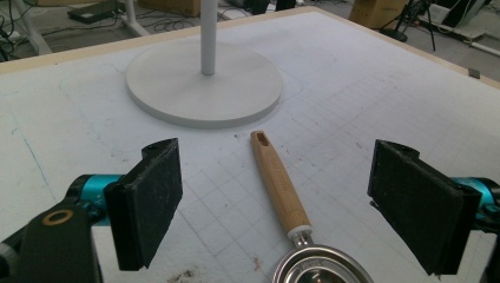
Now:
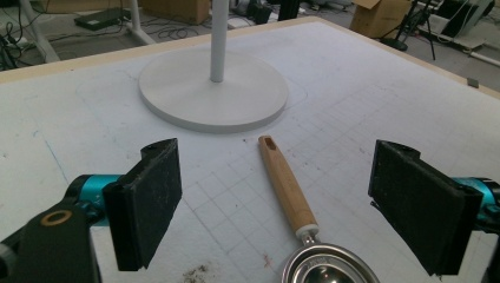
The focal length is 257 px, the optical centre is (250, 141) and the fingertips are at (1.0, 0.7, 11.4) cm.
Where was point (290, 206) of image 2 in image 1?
[282, 205]
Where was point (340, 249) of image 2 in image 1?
[334, 251]
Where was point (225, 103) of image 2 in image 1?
[216, 97]
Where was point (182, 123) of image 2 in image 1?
[170, 118]
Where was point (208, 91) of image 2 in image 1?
[198, 85]
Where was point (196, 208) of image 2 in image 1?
[183, 208]
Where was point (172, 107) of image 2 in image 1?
[161, 102]
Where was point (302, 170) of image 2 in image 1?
[296, 167]
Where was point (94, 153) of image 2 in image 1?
[77, 152]
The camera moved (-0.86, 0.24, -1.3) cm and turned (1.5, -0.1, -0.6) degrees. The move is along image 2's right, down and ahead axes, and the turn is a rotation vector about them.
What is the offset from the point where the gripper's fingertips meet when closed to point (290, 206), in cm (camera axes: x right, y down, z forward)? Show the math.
Same point in image 1: (282, 205)
Lens distortion: small
Without the rotation = (282, 205) rotated by (-1.5, 0.1, 0.6) degrees = (282, 213)
Disparity in x = 282 - 290 = -8 px, too small to triangulate
Depth by eye ≈ 22.1 cm
Right of the camera = (x - centre x) * depth / focal length = (290 - 250) * 22.1 / 257 = 3.4 cm
Down from the camera = (y - centre y) * depth / focal length = (206 - 141) * 22.1 / 257 = 5.6 cm
Offset = (right, down, depth) - fingertips = (3.4, 5.6, 22.1) - (1.0, 0.7, 11.4) = (2.4, 4.9, 10.7) cm
Between the fingers? no
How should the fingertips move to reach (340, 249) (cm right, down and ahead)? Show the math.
Same point in image 1: (334, 251)
Lens distortion: small
Without the rotation = (334, 251) rotated by (-1.5, 0.1, 0.6) degrees = (334, 260)
Disparity in y = 260 - 249 = 11 px
Pixels from centre = 260 - 141 = 119 px
Depth = (focal length * move down - pixels from centre * move ahead) / disparity = (257 * 0.24 - 119 * (-1.3)) / 11 = (61.68 - (-154.7)) / 11 = 216.38 / 11 = 19.7 cm
Right of the camera = (x - centre x) * depth / focal length = (340 - 250) * 19.7 / 257 = 6.9 cm
Down from the camera = (y - centre y) * depth / focal length = (249 - 141) * 19.7 / 257 = 8.3 cm
Offset = (right, down, depth) - fingertips = (6.9, 8.3, 19.7) - (1.0, 0.7, 11.4) = (5.9, 7.6, 8.3) cm
Between the fingers? no
